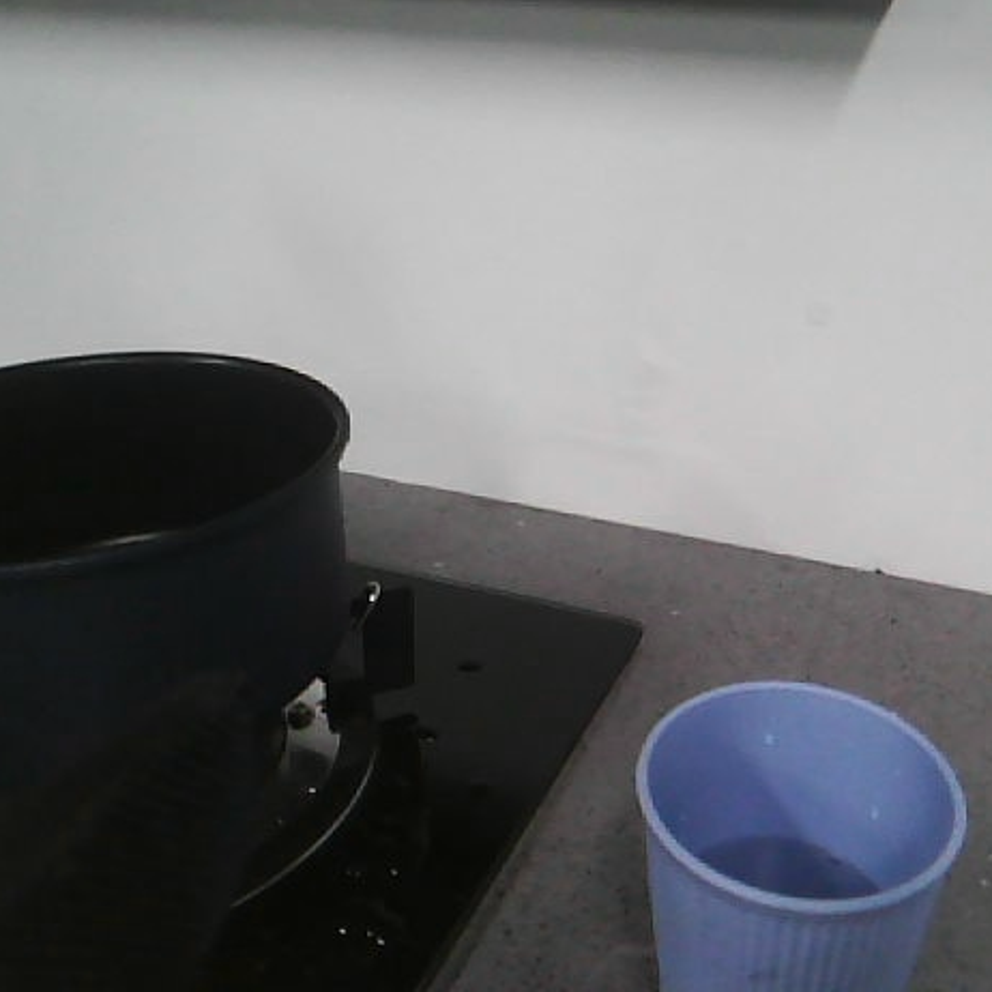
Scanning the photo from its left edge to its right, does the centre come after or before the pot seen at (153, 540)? After.
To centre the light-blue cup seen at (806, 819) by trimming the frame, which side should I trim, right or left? Left.
